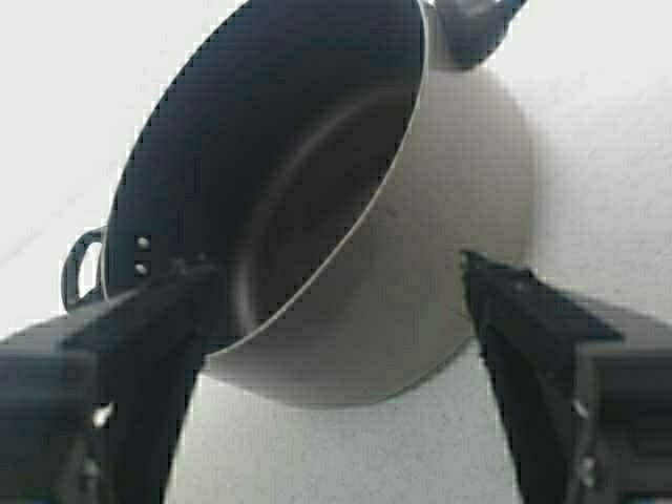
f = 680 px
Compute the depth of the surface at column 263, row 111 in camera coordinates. Close to 52.3 centimeters.
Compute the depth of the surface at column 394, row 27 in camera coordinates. Close to 44.1 centimeters.
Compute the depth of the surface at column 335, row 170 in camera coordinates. Close to 51.9 centimeters.
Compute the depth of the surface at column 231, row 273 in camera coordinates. Close to 51.9 centimeters.
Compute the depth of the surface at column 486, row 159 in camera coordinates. Close to 34.3 centimeters.
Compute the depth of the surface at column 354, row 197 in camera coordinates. Close to 49.1 centimeters.
